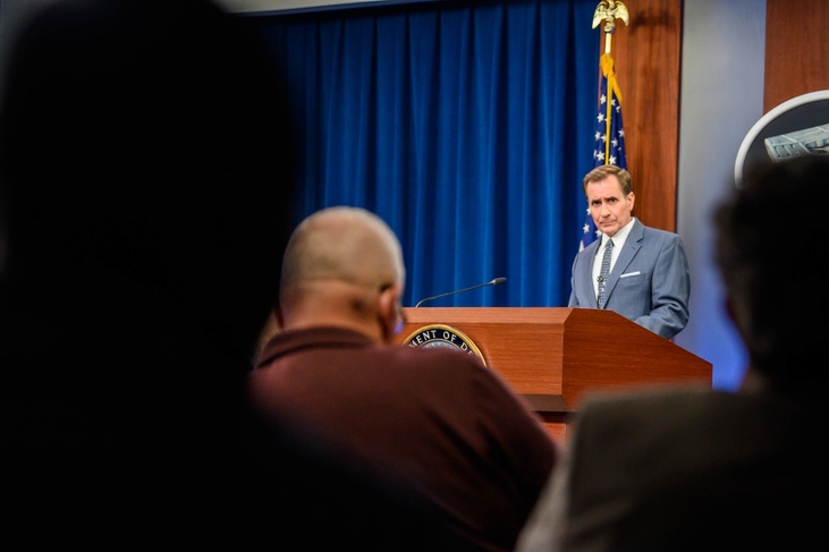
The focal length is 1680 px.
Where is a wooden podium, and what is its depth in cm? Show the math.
Position in the image: (558, 353)
Edge pixels: (404, 328), (710, 375)
Apparent size = √((710 - 404)² + (375 - 328)²) = 310 px
Real size ≈ 85.1 cm
Distance from the camera = focal length × real size / apparent size = 1680 × 85.1 / 310 = 461.2 cm
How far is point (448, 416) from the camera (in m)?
3.063
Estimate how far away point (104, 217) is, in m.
2.373
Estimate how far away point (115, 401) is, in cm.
233.6
